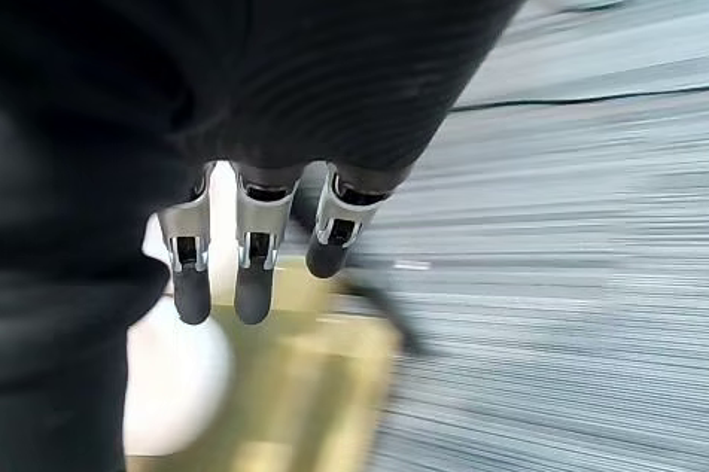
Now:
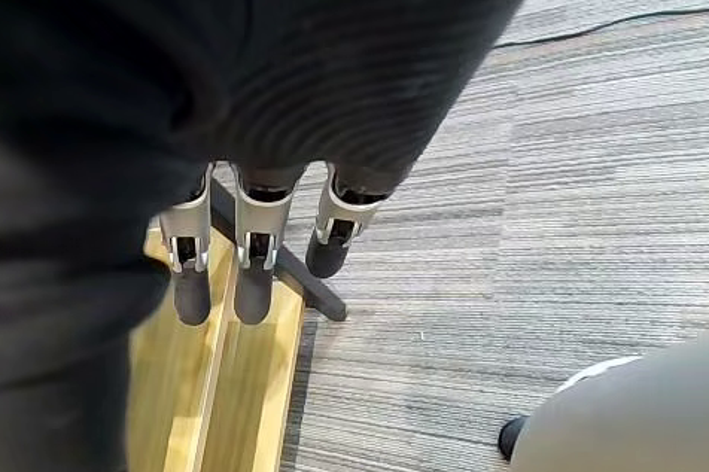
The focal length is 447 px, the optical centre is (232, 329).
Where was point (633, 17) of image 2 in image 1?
out of view
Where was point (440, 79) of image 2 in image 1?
on the gripper
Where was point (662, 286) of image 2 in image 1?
out of view
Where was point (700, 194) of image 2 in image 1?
out of view
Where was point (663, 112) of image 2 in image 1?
out of view
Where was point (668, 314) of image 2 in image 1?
out of view
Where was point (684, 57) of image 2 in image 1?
out of view
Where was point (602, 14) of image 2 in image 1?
out of view
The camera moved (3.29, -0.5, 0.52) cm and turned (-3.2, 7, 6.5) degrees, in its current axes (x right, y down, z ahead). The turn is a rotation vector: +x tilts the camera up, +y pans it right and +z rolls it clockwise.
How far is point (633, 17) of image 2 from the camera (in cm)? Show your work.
Same point in image 1: out of view, so can't triangulate
Estimated depth ≈ 50.7 cm
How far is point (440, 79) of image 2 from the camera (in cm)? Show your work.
Same point in image 1: it moves with the camera, so can't triangulate
Estimated depth ≈ 6.2 cm
